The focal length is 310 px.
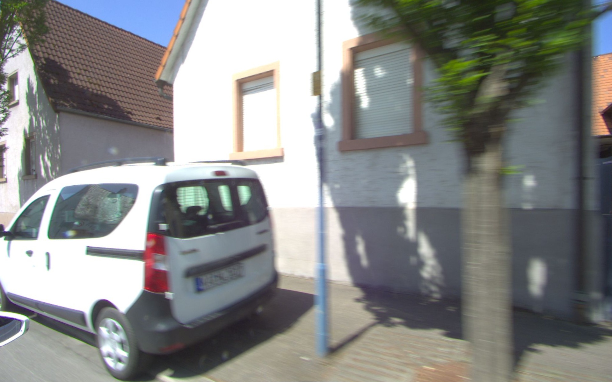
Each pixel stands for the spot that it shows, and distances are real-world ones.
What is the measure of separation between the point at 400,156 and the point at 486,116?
238cm

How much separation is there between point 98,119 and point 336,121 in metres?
10.1

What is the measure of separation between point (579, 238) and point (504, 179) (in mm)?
2129

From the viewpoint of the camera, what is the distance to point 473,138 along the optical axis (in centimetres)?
204

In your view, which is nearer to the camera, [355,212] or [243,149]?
[355,212]

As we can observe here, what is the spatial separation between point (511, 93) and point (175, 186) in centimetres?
248

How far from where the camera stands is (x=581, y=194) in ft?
10.6

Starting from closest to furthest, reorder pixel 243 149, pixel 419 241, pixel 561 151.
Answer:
1. pixel 561 151
2. pixel 419 241
3. pixel 243 149

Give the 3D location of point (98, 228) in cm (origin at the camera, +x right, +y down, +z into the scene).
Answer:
(-188, 28, 283)

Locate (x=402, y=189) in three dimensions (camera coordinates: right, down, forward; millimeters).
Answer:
(1339, -101, 4366)

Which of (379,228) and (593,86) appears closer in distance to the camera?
(593,86)

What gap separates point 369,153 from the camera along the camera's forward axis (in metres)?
4.60

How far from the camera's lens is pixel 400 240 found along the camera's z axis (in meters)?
4.37

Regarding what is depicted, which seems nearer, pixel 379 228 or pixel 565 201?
pixel 565 201

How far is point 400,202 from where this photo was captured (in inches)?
173

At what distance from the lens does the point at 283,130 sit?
5.41 meters

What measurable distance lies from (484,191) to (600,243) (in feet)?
7.47

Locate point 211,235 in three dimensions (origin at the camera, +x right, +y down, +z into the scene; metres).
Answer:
(-0.84, 0.33, 2.79)

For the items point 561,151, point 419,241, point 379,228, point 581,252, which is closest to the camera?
point 581,252

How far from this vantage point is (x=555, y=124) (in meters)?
3.46

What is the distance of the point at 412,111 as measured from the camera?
14.2 feet

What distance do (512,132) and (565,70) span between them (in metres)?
0.41

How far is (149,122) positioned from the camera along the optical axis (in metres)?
12.7
